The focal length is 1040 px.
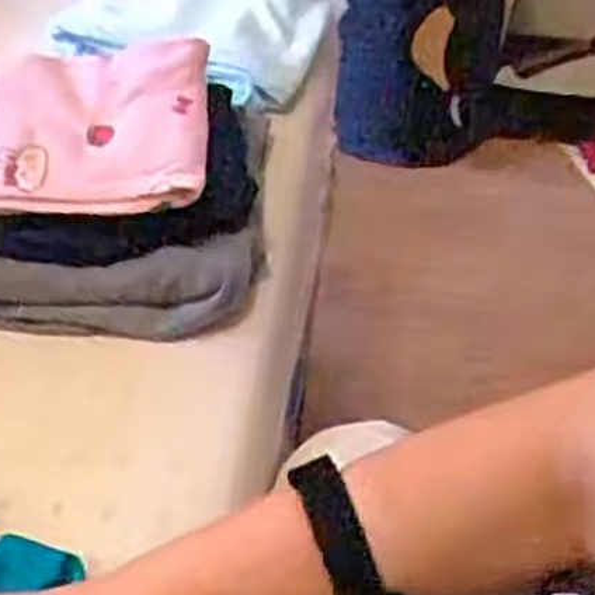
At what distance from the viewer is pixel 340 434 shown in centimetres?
68.6

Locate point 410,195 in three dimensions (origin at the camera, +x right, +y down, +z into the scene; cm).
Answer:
(18.4, -16.5, 168.5)

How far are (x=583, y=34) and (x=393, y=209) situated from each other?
0.531 m

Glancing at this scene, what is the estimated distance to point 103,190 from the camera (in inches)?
26.85

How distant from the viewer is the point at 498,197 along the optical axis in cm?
173.7

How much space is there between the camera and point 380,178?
66.76 inches

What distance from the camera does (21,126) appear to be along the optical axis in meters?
0.712

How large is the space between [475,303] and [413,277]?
0.147 meters

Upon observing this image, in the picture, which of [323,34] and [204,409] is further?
[323,34]

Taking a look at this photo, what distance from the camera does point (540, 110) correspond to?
6.299 ft

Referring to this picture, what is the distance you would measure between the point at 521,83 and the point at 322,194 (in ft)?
3.375

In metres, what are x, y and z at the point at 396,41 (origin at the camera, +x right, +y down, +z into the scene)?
(0.155, -0.401, 1.630)

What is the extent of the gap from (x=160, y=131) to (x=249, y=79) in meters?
0.183

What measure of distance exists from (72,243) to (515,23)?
4.357 feet

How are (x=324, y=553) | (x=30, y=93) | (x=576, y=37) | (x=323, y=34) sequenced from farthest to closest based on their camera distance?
(x=576, y=37) → (x=323, y=34) → (x=30, y=93) → (x=324, y=553)

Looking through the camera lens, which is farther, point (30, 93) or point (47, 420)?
point (30, 93)

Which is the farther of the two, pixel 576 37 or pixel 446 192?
pixel 576 37

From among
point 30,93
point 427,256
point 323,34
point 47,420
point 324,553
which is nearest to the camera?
point 324,553

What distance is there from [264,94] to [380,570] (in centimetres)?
54.4

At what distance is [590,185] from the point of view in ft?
5.970

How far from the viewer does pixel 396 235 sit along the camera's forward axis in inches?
65.74

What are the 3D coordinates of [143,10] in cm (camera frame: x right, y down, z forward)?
(-14.9, -27.8, 101.6)

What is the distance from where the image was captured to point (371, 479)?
43.5 cm
